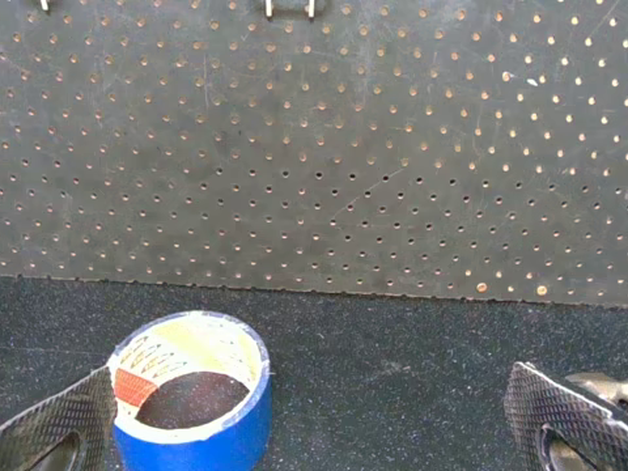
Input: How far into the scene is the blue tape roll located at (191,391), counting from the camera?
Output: The blue tape roll located at (191,391) sits about 277 millimeters away.
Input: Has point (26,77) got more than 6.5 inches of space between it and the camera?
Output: yes
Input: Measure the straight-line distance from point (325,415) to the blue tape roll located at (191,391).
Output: ~88 millimeters
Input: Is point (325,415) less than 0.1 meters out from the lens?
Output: no
